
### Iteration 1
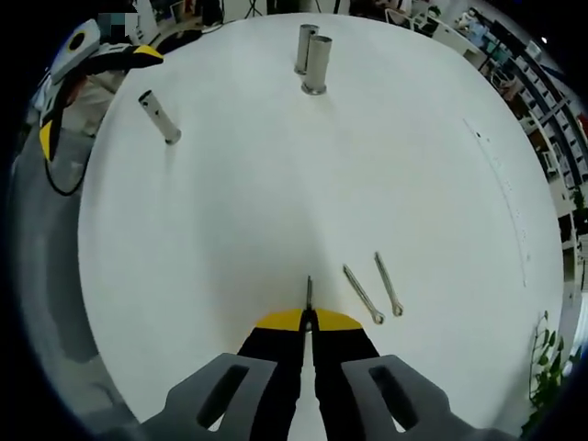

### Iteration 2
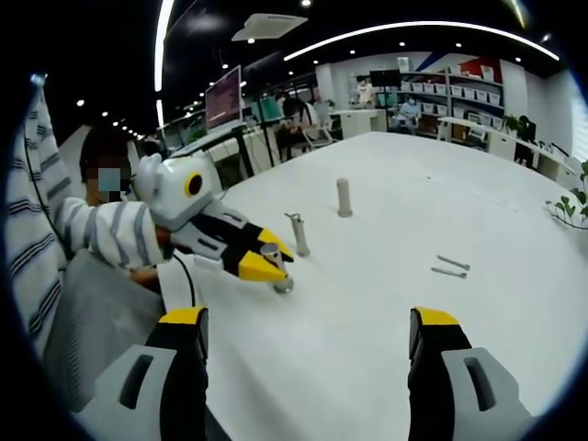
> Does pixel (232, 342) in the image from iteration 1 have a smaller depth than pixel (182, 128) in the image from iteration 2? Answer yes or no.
Yes
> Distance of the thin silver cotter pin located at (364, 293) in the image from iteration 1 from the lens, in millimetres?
Around 126 millimeters
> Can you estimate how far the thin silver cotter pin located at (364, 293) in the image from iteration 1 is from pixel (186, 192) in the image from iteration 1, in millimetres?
Around 154 millimeters
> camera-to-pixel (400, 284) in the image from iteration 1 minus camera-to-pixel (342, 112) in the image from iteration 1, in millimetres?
Around -36 millimeters
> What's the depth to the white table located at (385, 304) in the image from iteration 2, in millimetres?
Around 185 millimeters
